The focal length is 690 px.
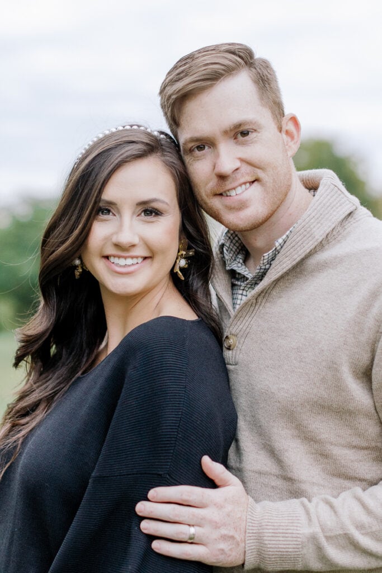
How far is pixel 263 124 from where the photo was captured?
258 centimetres

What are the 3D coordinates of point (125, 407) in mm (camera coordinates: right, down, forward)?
(-193, 356, 2037)

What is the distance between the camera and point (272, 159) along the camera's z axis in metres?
2.59

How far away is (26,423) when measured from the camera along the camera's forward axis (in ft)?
8.56

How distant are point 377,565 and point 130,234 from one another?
135 cm

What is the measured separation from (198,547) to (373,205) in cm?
4110

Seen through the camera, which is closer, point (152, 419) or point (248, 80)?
point (152, 419)

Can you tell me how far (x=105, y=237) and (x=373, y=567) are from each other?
141 cm

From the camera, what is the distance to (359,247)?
2242mm

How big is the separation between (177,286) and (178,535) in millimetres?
1046

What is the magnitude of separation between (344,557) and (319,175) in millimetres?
1379

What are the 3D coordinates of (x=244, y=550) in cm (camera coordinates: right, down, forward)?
(16, 80, 209)

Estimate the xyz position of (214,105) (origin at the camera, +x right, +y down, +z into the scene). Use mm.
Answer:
(85, -655, 2506)

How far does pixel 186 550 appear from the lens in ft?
6.53

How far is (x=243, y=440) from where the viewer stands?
2.29 metres

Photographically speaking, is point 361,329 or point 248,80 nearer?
point 361,329

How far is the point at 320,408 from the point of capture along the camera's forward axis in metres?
2.18

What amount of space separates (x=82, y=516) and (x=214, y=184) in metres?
1.26

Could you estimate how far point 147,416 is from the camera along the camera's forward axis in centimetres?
200

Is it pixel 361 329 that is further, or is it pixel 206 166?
pixel 206 166

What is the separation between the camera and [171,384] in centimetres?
201
